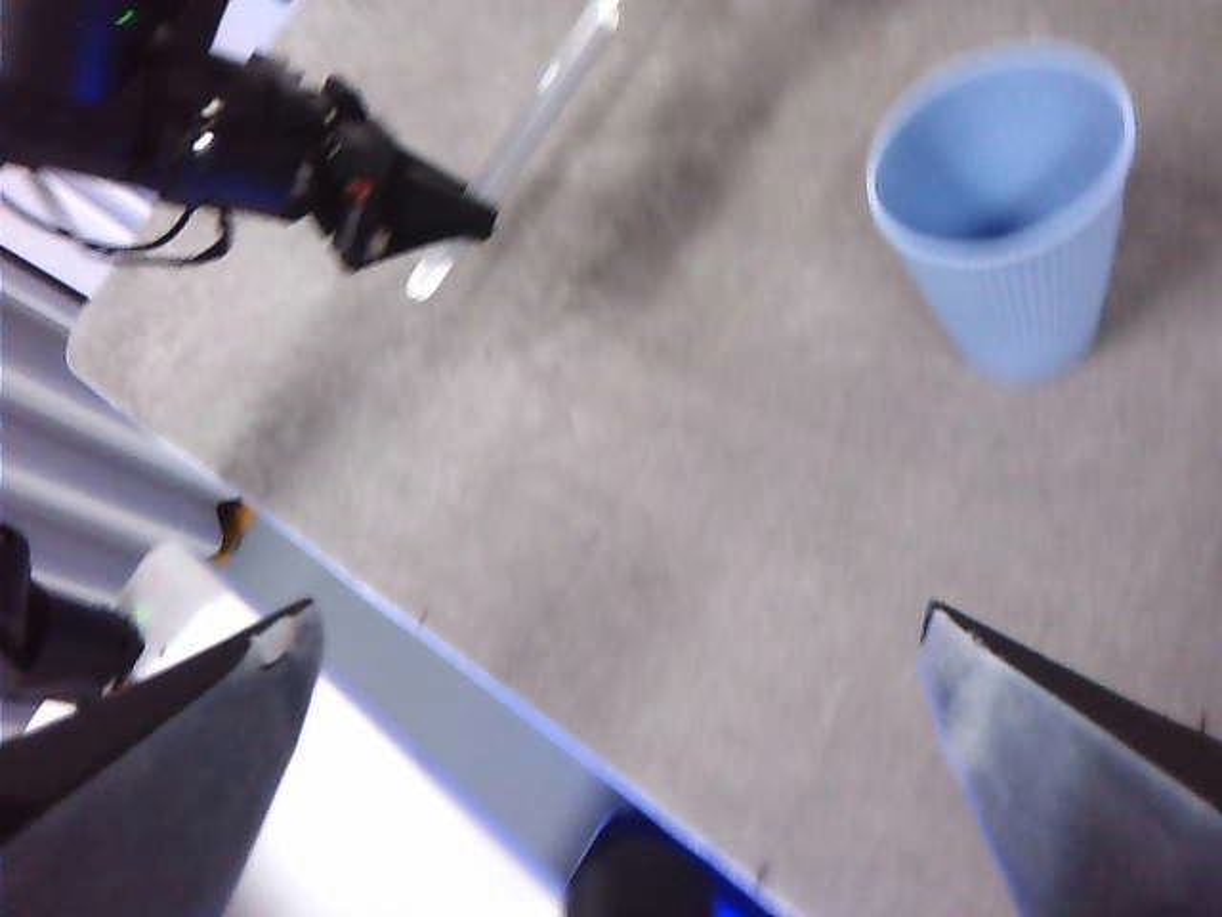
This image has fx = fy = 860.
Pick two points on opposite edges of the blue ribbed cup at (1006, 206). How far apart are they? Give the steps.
Real size ≈ 8.4 cm
Edges: (866, 180), (1118, 228)
Size in the image = √((1118 − 866)² + (228 − 180)²) = 257 px
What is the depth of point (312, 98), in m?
0.39
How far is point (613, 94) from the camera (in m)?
0.56
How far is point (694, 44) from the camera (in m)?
0.54
